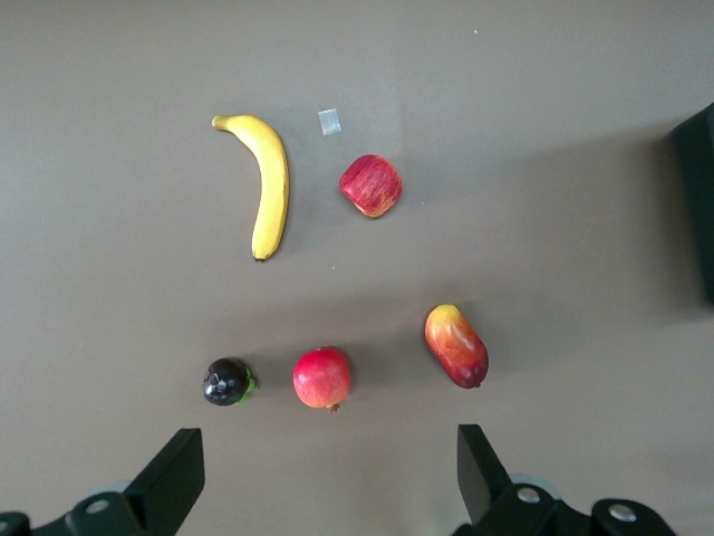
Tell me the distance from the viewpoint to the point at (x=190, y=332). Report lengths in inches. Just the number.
23.9
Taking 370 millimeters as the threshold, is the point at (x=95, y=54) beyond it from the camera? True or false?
true
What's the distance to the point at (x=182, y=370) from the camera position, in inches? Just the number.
24.3
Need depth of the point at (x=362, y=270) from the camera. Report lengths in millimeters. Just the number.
595
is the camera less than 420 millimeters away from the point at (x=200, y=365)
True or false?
false
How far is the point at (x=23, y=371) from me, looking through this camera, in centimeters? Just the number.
61.4
